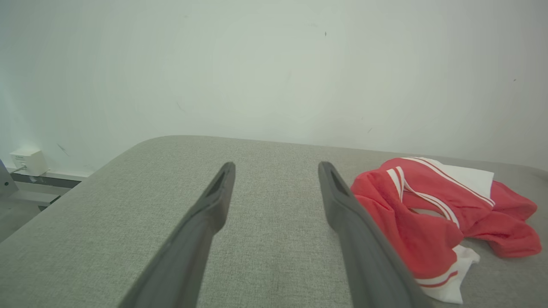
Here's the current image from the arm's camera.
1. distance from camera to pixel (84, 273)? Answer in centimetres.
Depth: 19.4 cm.
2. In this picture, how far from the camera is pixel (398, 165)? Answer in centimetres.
It's roughly 28.2 cm from the lens.
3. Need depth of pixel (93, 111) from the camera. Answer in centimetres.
It's roughly 63.7 cm from the lens.
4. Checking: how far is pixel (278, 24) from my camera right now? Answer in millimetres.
It's about 522 mm away.
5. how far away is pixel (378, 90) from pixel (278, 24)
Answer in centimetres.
The distance is about 32.5 cm.
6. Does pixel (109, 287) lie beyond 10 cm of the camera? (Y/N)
Y
